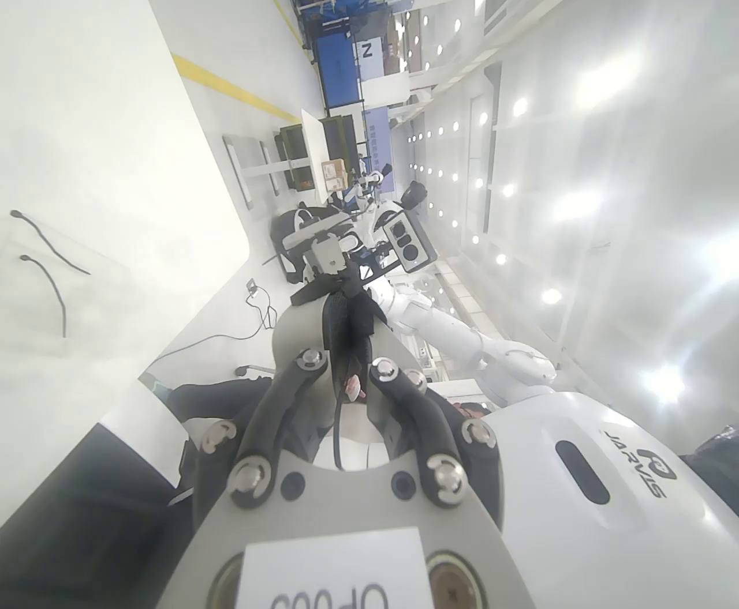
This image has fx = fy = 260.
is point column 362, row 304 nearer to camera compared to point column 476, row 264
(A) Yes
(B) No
A
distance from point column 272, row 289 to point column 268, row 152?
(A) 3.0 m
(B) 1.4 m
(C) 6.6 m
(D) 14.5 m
B
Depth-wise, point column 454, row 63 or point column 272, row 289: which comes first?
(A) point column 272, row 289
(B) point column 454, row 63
A
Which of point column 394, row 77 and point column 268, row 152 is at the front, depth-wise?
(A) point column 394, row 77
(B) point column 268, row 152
B
